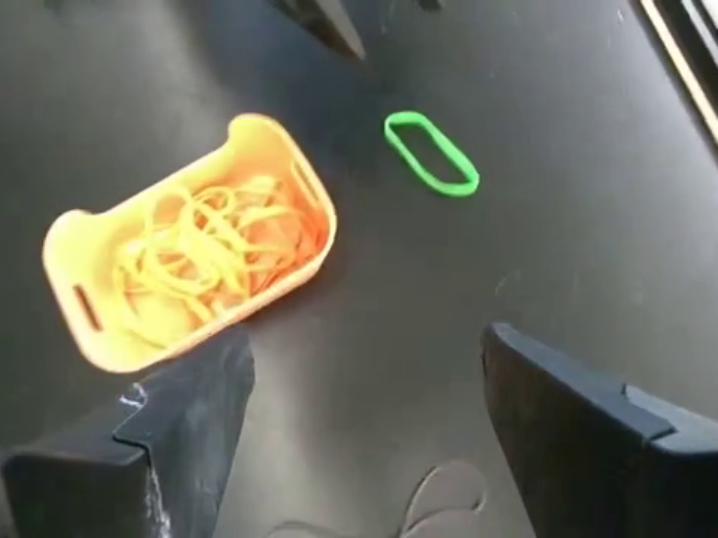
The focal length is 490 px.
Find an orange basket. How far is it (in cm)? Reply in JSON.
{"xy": [198, 247], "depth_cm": 31.3}
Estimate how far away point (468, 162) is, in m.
0.34
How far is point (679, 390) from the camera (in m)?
0.30
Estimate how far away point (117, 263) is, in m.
0.31
